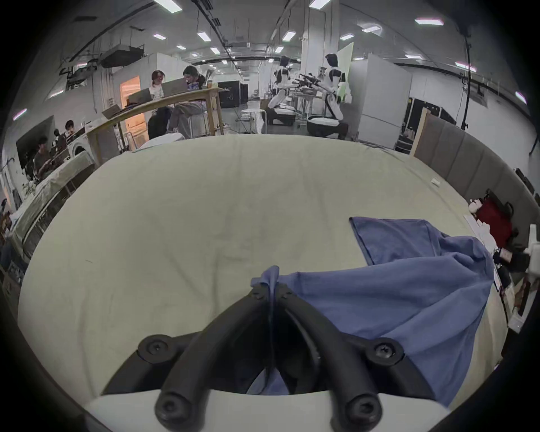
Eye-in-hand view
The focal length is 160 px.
**Report the depth value at the surface at x=346, y=104.
Options: 951.7 cm | 258.6 cm | 616.4 cm | 399.3 cm**
258.6 cm

**does the surface at x=237, y=160 sit closer to the lens than the surface at x=166, y=313 does
Options: No | Yes**
No

**the surface at x=269, y=133 further from lens than the surface at x=167, y=278
Options: Yes | No**
Yes

**Tell me the distance between the camera and the surface at x=184, y=275.
Options: 8.5 cm | 18.1 cm**
18.1 cm

**What is the depth value of the surface at x=240, y=249?
Options: 31.2 cm | 21.9 cm**
21.9 cm

